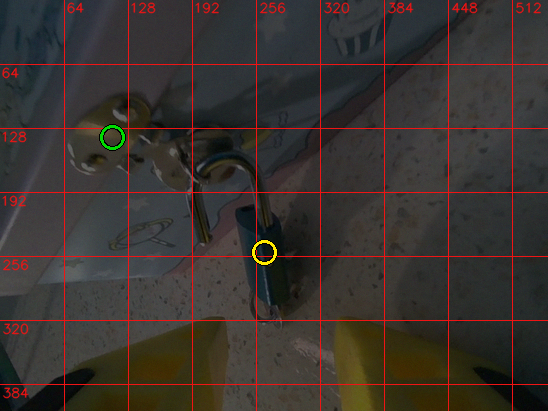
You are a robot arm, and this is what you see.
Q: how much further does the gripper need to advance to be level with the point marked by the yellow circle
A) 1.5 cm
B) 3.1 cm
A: A)
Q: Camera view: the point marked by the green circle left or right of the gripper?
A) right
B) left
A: B)
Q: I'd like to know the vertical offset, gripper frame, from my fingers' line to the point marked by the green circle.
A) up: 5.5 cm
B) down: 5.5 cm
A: A)
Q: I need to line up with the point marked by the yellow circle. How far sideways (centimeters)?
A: Left: 0.5 cm
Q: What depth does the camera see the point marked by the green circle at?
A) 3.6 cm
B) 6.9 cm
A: B)
